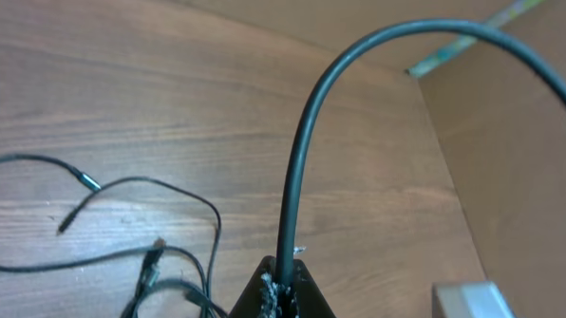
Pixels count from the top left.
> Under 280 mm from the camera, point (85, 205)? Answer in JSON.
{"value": false}
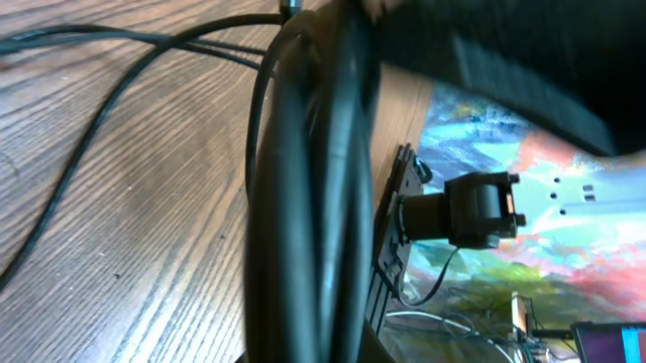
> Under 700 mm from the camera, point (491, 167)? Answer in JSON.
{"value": false}
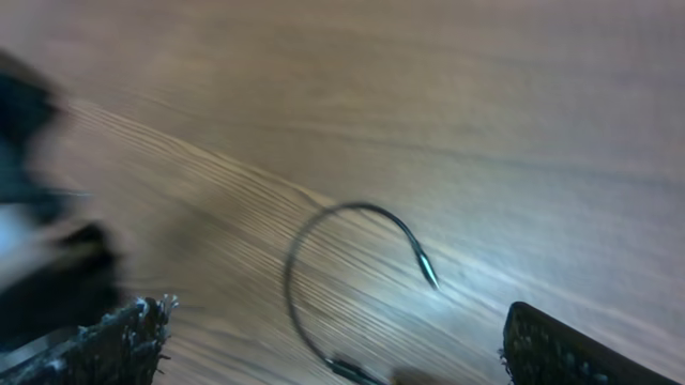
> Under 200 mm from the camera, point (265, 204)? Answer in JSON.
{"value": false}
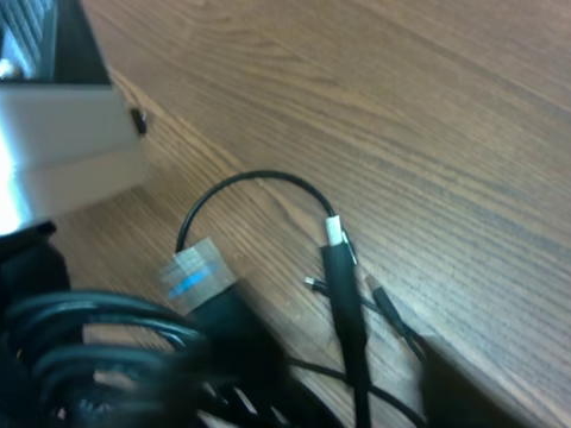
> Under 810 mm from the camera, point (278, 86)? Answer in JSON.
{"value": true}
